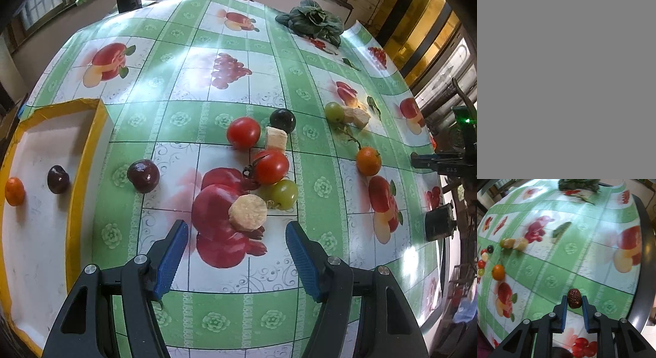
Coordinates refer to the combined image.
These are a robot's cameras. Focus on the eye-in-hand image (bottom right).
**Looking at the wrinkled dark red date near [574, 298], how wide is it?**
0.019m

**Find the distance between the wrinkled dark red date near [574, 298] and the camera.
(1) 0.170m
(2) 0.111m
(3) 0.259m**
(2)

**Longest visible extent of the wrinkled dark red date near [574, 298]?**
0.029m

